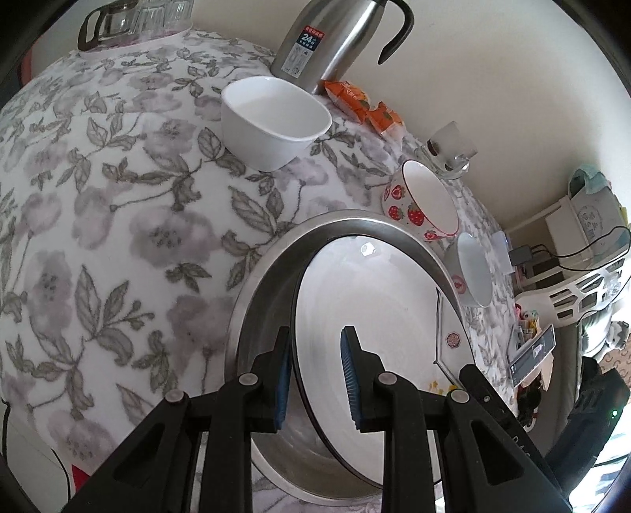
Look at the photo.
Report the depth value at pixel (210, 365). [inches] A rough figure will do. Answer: The depth is 6 inches.
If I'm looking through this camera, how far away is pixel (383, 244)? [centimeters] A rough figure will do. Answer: Approximately 18 centimeters.
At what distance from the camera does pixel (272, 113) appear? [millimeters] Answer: I'd say 243 millimeters.
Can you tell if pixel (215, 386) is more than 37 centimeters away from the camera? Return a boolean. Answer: false
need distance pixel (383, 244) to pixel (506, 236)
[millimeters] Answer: ~727 millimeters
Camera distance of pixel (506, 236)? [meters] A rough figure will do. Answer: That's 0.61 meters.
